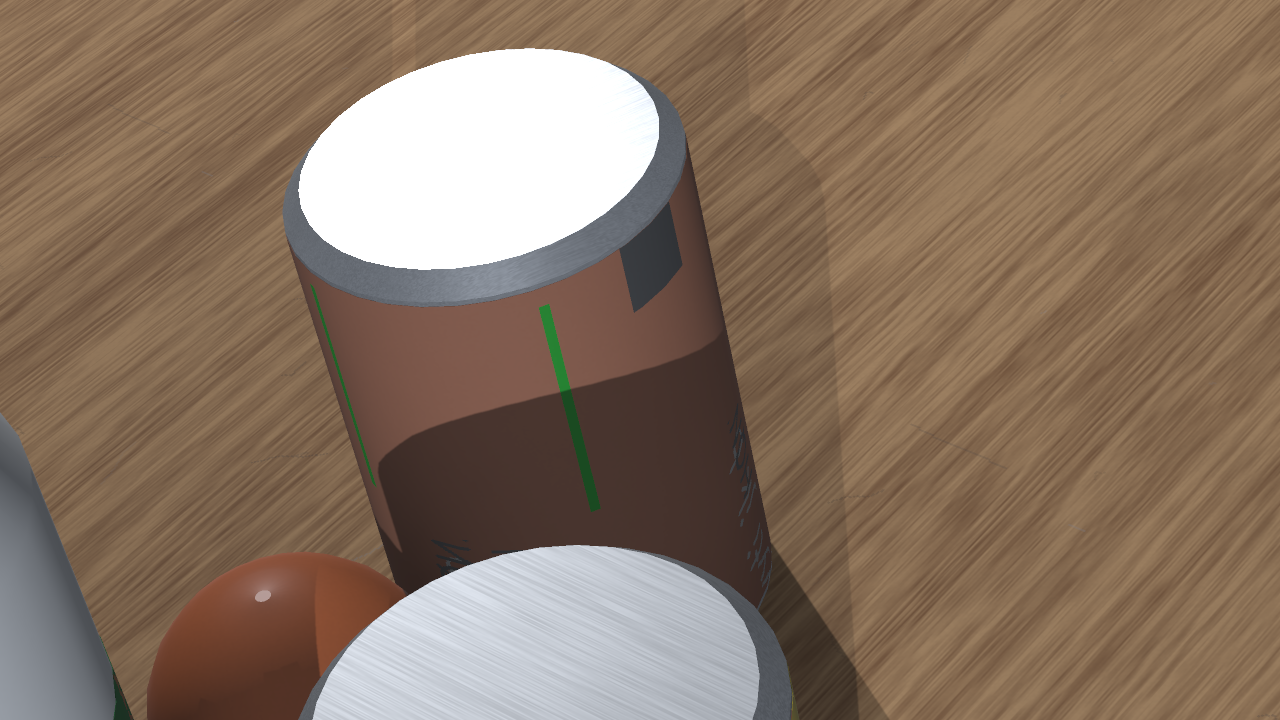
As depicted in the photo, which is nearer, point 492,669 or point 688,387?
point 492,669

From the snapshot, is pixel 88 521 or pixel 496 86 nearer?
pixel 496 86

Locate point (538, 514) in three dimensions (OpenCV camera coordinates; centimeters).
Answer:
(-1.8, 2.8, 56.2)

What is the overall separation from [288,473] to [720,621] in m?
0.236

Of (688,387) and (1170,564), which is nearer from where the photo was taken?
(688,387)

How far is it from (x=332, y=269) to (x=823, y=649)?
0.129m

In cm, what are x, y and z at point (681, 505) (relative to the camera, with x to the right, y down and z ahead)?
(0.8, 2.7, 57.4)

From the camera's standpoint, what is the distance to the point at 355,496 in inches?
26.07

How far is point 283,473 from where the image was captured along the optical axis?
0.672 metres

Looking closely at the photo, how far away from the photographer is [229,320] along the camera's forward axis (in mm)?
719

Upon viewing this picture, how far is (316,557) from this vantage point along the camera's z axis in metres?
0.570

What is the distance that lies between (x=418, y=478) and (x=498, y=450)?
0.065ft

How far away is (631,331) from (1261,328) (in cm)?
16.8

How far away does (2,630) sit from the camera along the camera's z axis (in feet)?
1.217

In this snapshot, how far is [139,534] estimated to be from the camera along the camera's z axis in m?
0.665

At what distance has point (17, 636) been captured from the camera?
1.227 ft

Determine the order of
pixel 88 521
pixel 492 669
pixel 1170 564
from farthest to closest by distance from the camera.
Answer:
pixel 88 521 → pixel 1170 564 → pixel 492 669

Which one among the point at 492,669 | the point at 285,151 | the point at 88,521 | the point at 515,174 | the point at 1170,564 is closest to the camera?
the point at 492,669

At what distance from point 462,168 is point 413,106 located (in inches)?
0.96

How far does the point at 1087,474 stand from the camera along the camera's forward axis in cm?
62.6

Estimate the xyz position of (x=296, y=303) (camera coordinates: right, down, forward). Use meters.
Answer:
(-0.079, -0.013, 0.719)

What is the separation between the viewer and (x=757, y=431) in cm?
65.5

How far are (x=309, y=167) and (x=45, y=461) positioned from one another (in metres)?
0.157
